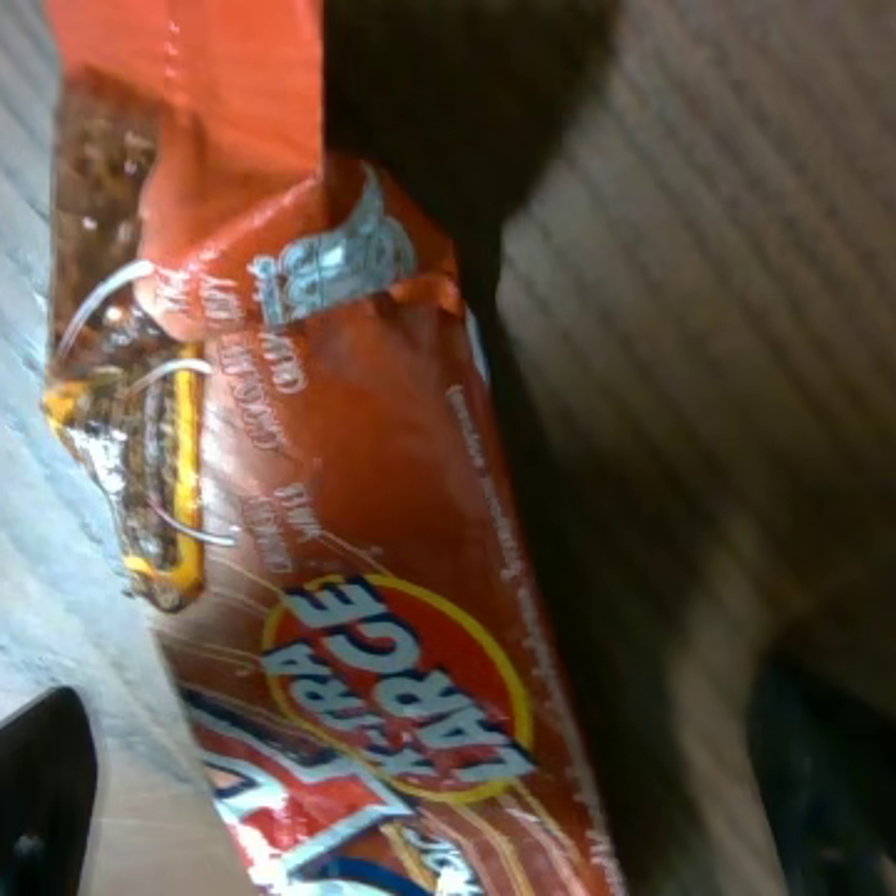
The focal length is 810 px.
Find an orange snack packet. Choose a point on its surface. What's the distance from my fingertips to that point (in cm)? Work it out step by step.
Where the fingertips would meet: pixel (393, 741), depth ~ 9.5 cm
Orange snack packet: pixel (267, 406), depth ~ 7.5 cm
Ahead = object depth - fingertip depth = 7.5 - 9.5 = -2.0 cm
Right of the fingertips ~ -1.2 cm
Down from the fingertips ~ -3.8 cm
Total distance = sqrt(ahead**2 + right**2 + down**2) = sqrt((-2.0)**2 + (-1.2)**2 + (-3.8)**2) = 4.5 cm
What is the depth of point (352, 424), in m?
0.077
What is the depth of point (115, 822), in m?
0.136
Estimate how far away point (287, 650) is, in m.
0.088
